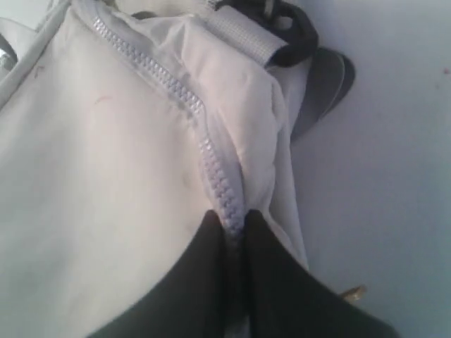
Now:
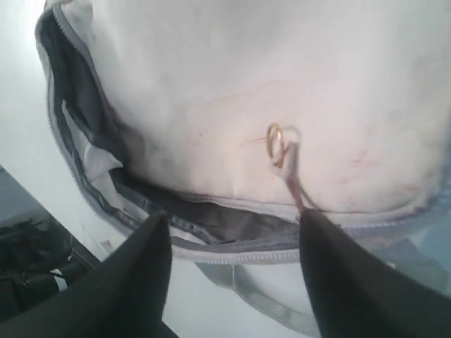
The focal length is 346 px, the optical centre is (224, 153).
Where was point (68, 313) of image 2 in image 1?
on the gripper
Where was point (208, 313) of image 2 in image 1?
out of view
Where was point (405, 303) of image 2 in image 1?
on the gripper
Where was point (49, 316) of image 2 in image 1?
on the gripper
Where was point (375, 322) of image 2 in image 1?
on the gripper
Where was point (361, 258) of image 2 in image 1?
on the gripper
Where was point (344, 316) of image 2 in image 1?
on the gripper
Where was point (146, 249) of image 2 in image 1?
on the gripper
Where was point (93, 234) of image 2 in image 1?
out of view
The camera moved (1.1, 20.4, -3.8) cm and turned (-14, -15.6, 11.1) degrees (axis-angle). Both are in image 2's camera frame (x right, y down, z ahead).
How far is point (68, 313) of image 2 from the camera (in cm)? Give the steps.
Match in image 1: it moves with the camera, so can't triangulate
Estimated depth ≈ 6.6 cm
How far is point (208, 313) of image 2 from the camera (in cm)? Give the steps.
Match in image 1: out of view, so can't triangulate
Estimated depth ≈ 38.4 cm
